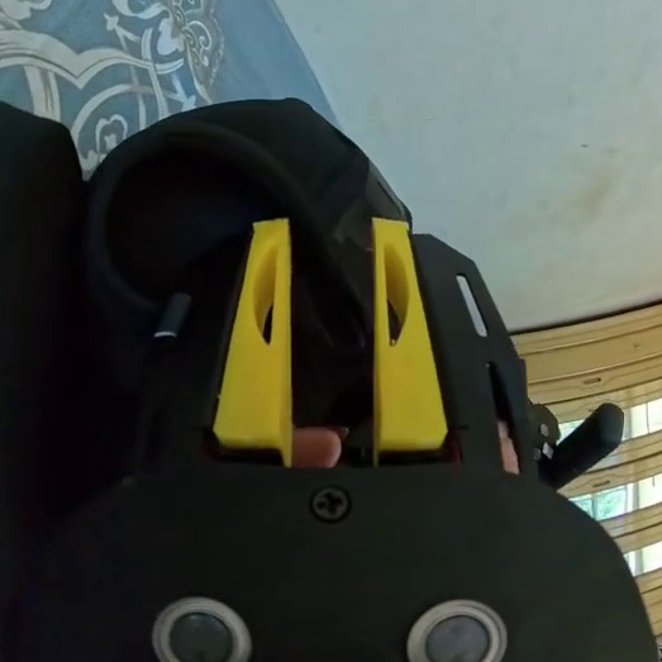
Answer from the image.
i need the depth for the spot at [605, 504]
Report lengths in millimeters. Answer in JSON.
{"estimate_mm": 1667}
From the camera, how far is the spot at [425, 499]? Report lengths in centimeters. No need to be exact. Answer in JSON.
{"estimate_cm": 6}
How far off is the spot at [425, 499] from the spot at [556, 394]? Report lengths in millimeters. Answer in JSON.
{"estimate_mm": 2307}
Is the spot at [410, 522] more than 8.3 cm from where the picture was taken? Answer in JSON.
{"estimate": false}
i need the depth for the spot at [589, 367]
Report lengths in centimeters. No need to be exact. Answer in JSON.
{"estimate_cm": 184}
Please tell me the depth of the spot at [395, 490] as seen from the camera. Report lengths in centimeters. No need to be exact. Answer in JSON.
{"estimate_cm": 6}
